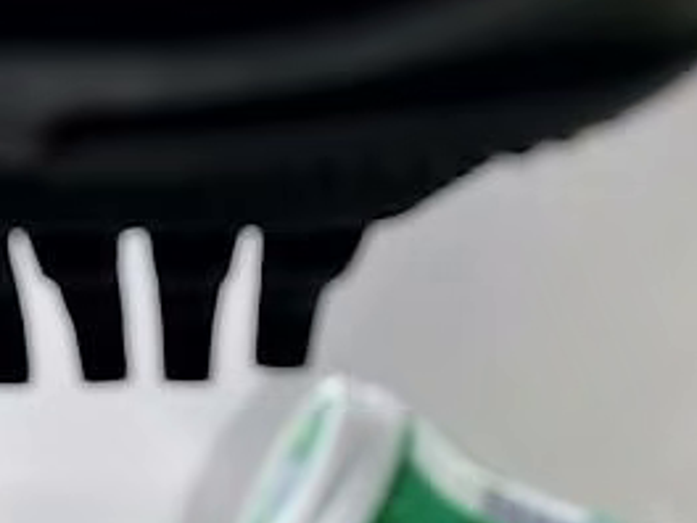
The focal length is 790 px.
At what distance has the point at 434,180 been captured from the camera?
76 millimetres

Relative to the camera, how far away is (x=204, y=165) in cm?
6.5

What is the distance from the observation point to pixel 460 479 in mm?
181

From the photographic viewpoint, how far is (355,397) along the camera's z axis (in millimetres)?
179

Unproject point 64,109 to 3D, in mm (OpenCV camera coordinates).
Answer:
(-20, -11, 56)

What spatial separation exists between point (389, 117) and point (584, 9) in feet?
0.05

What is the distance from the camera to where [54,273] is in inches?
3.95

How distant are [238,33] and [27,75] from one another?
0.01 meters

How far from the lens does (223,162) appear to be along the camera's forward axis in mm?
65

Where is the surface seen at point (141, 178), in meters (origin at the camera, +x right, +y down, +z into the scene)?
(-0.017, -0.007, 0.066)

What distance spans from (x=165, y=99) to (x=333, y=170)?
18 millimetres

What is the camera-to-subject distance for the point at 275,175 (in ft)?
0.23

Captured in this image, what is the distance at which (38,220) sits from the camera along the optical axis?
7.0 centimetres

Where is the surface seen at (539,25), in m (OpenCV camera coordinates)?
(0.012, -0.015, 0.059)

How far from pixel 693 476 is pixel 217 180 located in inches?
8.28

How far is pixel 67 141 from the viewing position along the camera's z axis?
59 mm
